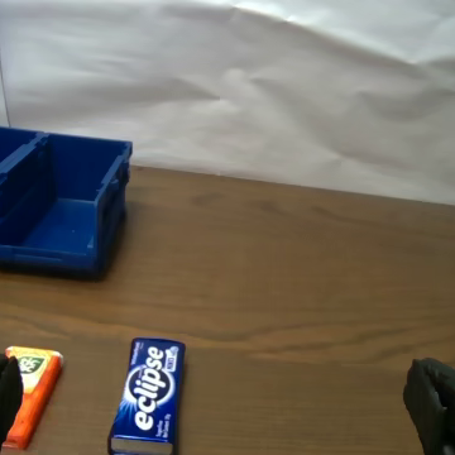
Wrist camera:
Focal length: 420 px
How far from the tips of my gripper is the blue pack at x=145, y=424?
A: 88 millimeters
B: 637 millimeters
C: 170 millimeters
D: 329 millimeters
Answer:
C: 170 millimeters
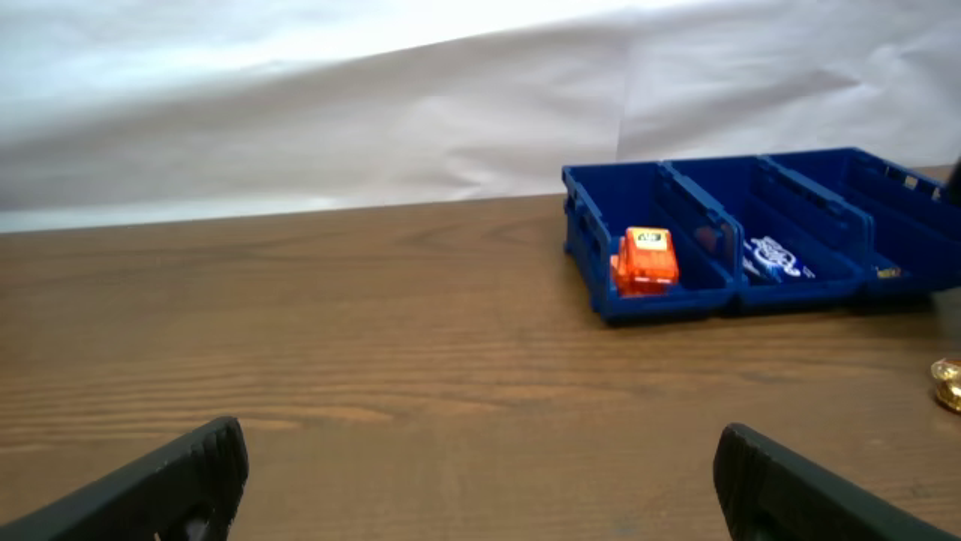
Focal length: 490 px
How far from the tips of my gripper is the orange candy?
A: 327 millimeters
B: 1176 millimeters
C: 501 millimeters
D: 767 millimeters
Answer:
A: 327 millimeters
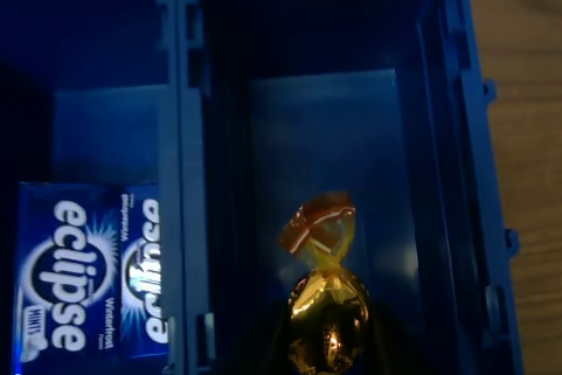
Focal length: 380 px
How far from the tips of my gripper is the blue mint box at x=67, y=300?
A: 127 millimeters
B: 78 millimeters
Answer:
A: 127 millimeters
